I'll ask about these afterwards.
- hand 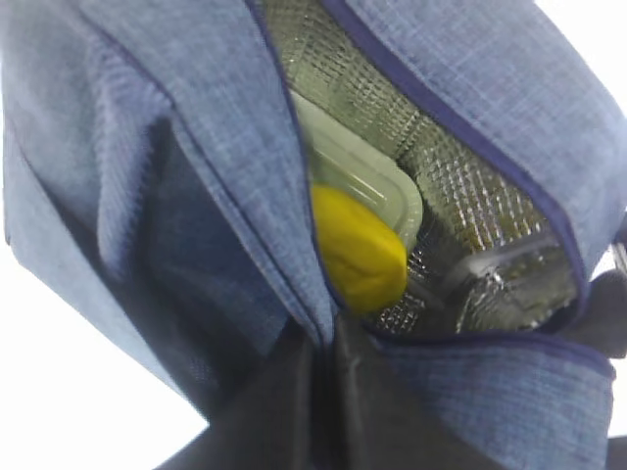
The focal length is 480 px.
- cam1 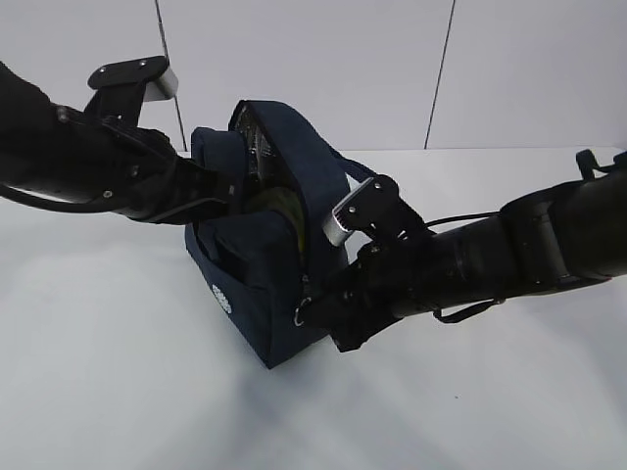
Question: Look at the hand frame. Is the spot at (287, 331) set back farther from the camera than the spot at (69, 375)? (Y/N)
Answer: N.

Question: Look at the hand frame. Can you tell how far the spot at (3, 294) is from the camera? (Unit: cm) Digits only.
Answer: 20.3

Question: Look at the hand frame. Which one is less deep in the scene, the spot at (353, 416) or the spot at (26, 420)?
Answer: spot at (353, 416)

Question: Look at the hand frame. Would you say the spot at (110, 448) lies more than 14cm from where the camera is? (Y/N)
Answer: Y.

